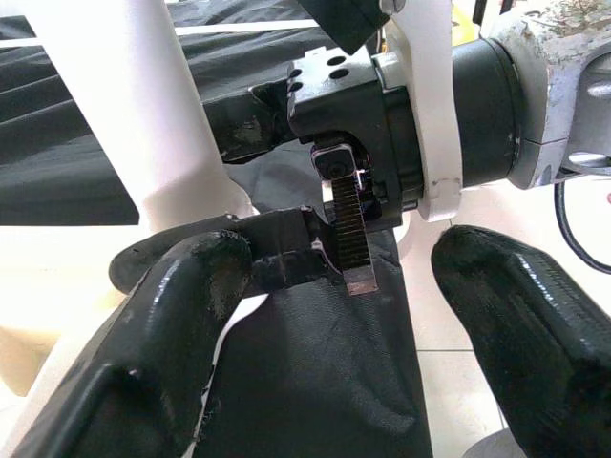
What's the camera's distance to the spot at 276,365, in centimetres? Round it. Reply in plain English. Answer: It's 23 cm away.
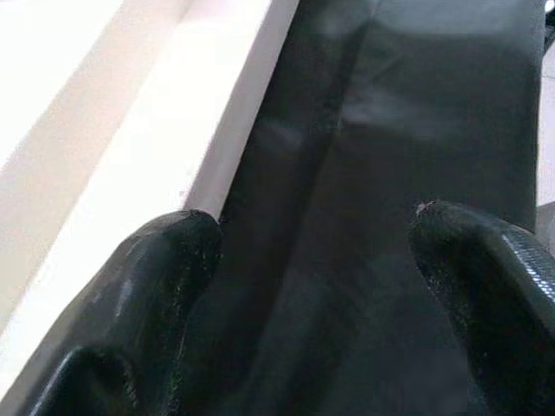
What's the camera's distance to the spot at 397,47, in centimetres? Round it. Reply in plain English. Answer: It's 25 cm away.
